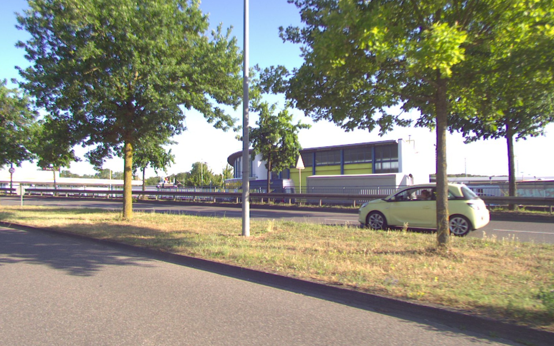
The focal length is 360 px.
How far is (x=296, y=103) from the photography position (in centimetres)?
720

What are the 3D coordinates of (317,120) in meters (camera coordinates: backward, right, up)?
(-8.18, 0.92, 1.17)

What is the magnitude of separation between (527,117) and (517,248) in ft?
30.4

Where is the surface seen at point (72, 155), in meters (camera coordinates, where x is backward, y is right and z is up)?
(-14.30, -8.37, 0.68)

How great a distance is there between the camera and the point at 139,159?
29.7 metres

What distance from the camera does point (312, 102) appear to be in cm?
728

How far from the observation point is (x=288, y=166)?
22.7m

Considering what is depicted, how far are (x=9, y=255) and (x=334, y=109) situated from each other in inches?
306

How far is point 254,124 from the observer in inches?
853

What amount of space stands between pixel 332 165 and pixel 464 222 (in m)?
25.9

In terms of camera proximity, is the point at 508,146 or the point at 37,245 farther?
the point at 508,146

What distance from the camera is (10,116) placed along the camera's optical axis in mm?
20255

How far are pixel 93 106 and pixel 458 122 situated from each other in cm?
1463

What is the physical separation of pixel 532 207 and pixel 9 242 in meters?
13.4

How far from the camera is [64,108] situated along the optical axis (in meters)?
12.5

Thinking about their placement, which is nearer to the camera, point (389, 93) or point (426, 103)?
point (389, 93)

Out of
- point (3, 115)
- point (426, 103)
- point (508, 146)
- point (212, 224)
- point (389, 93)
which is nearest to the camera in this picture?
point (389, 93)

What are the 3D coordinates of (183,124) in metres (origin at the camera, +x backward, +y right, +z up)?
(-12.03, -3.17, 1.59)

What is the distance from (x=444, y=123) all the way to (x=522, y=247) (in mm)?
2892

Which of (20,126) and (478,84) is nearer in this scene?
(478,84)

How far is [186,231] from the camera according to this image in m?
10.3

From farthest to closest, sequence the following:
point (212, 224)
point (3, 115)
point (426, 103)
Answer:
point (3, 115) → point (212, 224) → point (426, 103)

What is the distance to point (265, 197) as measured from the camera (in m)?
21.4
